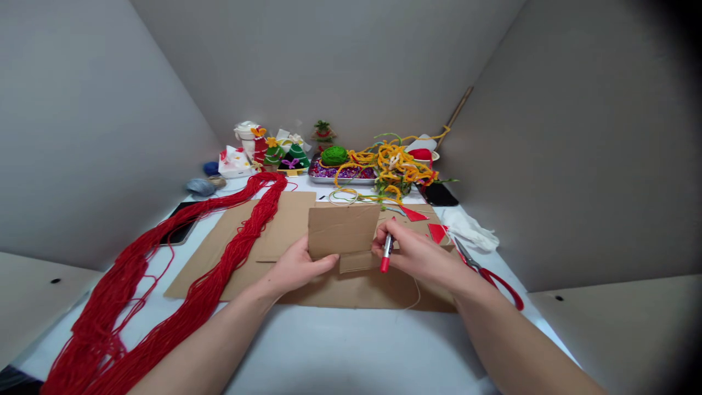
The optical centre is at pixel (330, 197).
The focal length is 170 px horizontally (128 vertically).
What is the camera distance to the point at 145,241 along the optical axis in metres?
0.367

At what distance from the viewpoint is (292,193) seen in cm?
49.3

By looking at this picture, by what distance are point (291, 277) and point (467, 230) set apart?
402mm

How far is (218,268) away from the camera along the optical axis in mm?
302

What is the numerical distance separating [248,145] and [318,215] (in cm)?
48.9

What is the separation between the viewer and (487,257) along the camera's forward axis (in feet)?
1.161

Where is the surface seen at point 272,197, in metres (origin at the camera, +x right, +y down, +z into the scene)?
(-0.156, -0.001, 0.462)

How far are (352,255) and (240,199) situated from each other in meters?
0.361

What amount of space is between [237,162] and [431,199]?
61.1cm

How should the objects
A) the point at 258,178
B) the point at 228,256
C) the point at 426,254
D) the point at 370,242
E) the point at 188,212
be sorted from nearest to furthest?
1. the point at 426,254
2. the point at 370,242
3. the point at 228,256
4. the point at 188,212
5. the point at 258,178

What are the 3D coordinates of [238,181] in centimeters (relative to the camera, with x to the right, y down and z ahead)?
(-30.1, -6.9, 56.4)

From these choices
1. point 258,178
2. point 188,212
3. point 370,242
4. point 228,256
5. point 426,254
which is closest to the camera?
point 426,254

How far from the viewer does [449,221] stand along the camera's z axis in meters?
0.423

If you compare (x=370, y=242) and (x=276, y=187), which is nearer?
(x=370, y=242)

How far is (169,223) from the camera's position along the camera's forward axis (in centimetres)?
38.9

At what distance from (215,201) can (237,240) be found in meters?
0.186

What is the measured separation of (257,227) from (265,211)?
55 mm

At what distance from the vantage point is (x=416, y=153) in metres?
0.530

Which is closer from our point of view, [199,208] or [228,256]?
[228,256]

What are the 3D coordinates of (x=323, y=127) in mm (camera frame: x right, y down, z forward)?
(-21, -297, 539)

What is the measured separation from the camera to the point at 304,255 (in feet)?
0.791

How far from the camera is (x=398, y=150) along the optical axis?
0.452m
